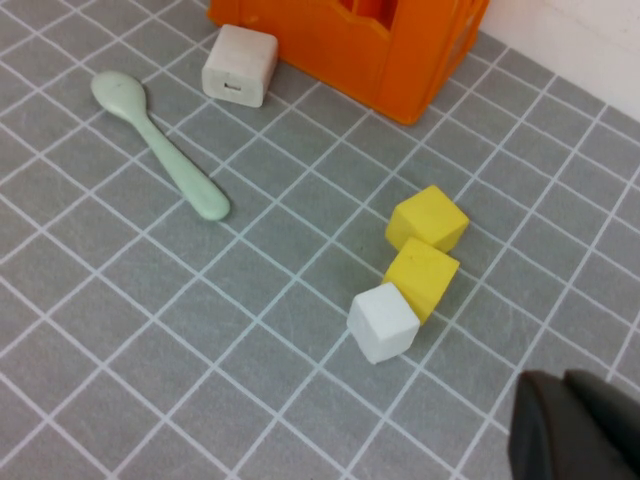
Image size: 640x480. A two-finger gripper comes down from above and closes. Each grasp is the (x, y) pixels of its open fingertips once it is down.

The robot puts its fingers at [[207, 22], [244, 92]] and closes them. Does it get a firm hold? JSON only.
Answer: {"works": false, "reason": "finger_hits_object"}

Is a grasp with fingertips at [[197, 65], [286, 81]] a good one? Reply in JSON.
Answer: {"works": true}

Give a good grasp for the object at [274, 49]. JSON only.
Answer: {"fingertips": [[200, 62], [283, 83]]}

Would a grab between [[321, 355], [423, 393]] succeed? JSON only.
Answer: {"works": false, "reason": "slips"}

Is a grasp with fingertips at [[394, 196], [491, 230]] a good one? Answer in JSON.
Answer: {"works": false, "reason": "slips"}

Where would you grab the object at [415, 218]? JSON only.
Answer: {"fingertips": [[370, 267], [457, 304]]}

